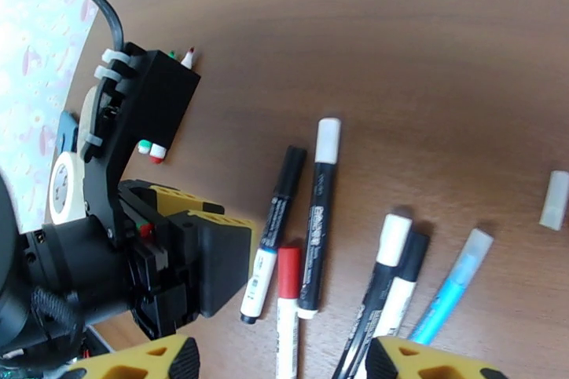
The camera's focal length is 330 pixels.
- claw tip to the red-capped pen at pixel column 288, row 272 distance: 14.8 centimeters.
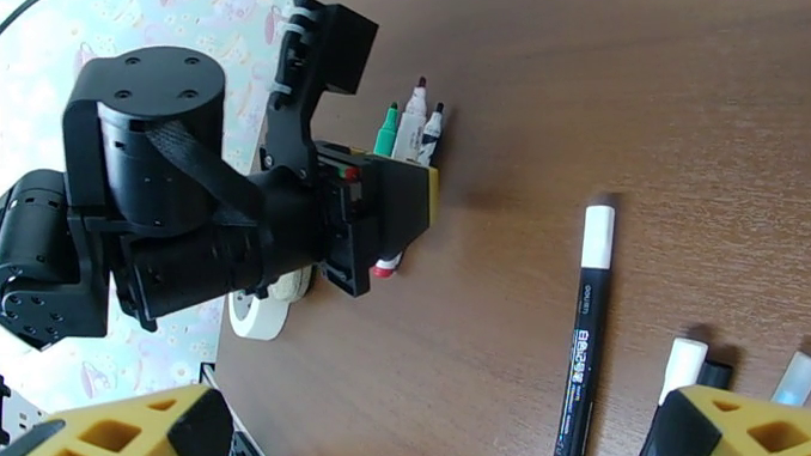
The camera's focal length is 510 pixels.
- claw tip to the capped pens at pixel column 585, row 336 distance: 15.9 centimeters.
